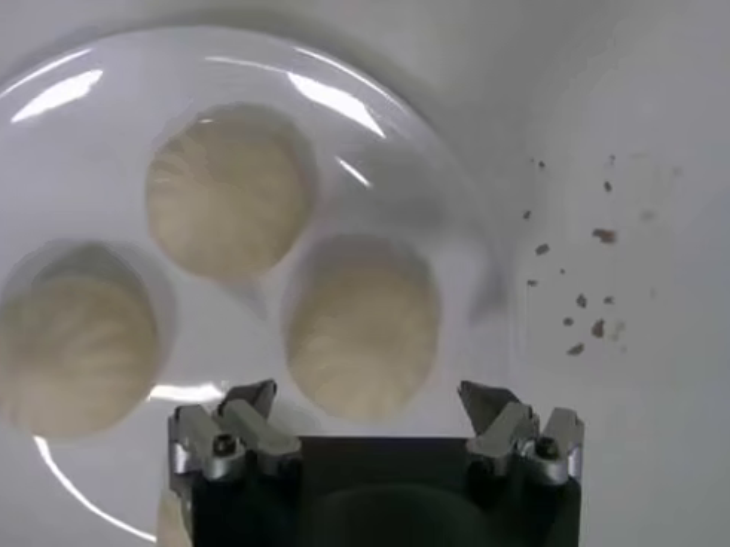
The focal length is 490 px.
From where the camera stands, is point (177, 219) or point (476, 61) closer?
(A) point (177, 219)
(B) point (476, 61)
A
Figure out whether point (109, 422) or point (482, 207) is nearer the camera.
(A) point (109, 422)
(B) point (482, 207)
A
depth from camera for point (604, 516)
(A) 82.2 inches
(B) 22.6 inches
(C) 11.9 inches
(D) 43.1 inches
C
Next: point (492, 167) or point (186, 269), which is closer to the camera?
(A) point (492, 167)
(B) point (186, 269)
B
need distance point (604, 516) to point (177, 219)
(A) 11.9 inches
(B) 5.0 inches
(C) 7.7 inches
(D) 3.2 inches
A
